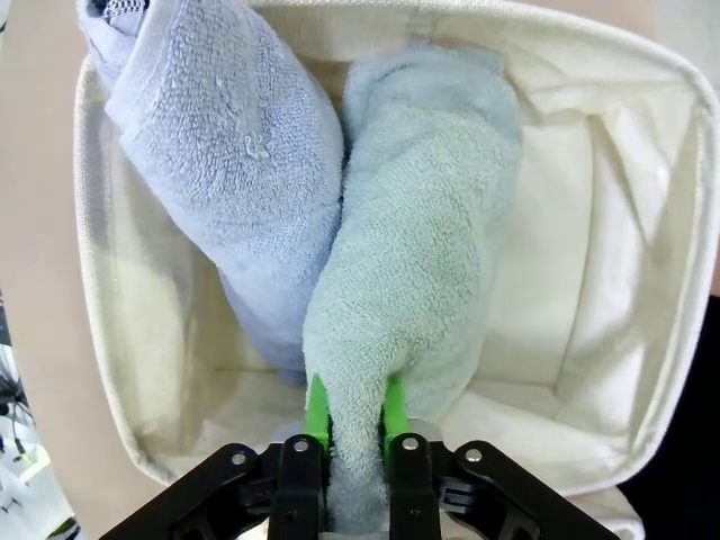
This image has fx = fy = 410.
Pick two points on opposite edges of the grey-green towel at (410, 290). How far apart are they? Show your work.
Actual span ≈ 6.5 cm
Endpoints: (320, 275), (488, 304)
Apparent span = √((488 − 320)² + (304 − 275)²) = 170 px
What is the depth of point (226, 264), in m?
0.170
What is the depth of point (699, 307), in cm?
14.9
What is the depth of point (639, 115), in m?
0.171
